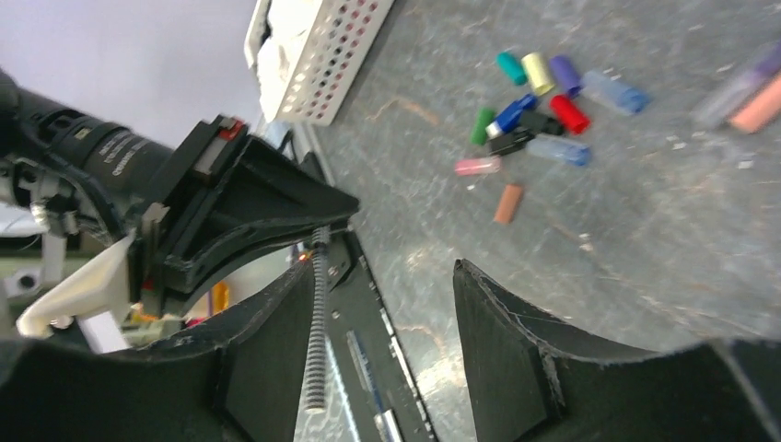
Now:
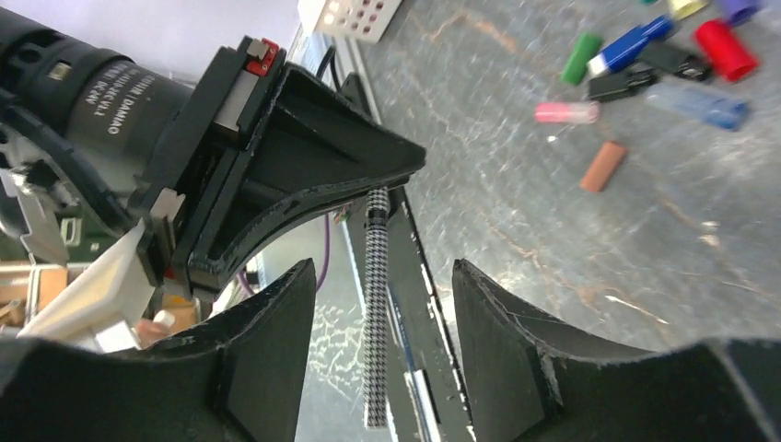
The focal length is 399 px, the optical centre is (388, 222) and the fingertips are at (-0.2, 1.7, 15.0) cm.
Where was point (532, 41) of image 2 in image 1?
[448, 116]
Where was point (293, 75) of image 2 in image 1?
[254, 142]
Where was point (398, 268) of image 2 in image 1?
[360, 316]
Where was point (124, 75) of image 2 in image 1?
[127, 137]
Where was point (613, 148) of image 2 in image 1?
[513, 189]
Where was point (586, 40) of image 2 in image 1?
[483, 112]
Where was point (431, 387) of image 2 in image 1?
[400, 424]
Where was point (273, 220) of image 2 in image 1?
[234, 241]
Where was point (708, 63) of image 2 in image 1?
[560, 123]
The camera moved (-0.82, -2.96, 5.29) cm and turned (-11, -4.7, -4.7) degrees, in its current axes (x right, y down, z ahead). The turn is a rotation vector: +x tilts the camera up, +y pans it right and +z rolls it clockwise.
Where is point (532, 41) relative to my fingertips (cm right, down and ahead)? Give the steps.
Match in image 1: (448, 116)
Lens distortion: small
With the camera's turn undone = (448, 116) rotated by (11, 4.7, 4.7) degrees = (500, 33)
Disparity in x = 500 - 532 = -32 px
Pixels from centre = 500 - 388 = 112 px
Depth = (focal length × move right - pixels from centre × move ahead) / disparity = (399 × (-0.82) - 112 × 5.29) / (-32) = (-327.18 - 592.48) / (-32) = -919.66 / (-32) = 28.7 cm
Right of the camera ≈ 10.5 cm
Down from the camera ≈ -13.1 cm
Offset = (right, down, depth) - fingertips = (10.5, -13.1, 28.7) - (-0.2, 1.7, 15.0) = (10.7, -14.8, 13.7) cm
Between the fingers? no
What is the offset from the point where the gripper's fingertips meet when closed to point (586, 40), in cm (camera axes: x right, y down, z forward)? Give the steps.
Match in image 1: (483, 112)
Lens distortion: small
With the camera's turn undone = (483, 112) rotated by (11, 4.7, 4.7) degrees = (540, 30)
Disparity in x = 540 - 586 = -46 px
Pixels from centre = 540 - 388 = 152 px
Depth = (focal length × move right - pixels from centre × move ahead) / disparity = (399 × (-0.82) - 152 × 5.29) / (-46) = (-327.18 - 804.08) / (-46) = -1131.26 / (-46) = 24.6 cm
Right of the camera = (x - centre x) × depth / focal length = (586 - 388) × 24.6 / 399 = 12.2 cm
Down from the camera = (y - centre y) × depth / focal length = (40 - 222) × 24.6 / 399 = -11.2 cm
Offset = (right, down, depth) - fingertips = (12.2, -11.2, 24.6) - (-0.2, 1.7, 15.0) = (12.4, -12.9, 9.6) cm
Between the fingers? no
